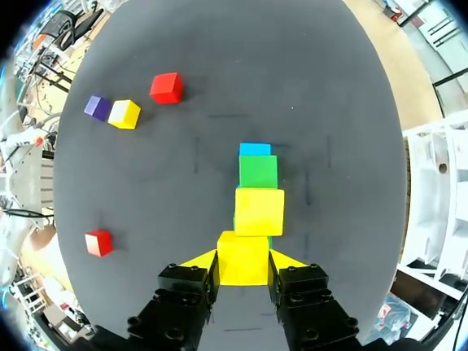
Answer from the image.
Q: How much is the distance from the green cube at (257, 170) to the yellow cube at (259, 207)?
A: 3.9 cm.
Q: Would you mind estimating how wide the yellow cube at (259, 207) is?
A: 3.0 cm.
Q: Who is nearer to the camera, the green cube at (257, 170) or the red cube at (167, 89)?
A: The green cube.
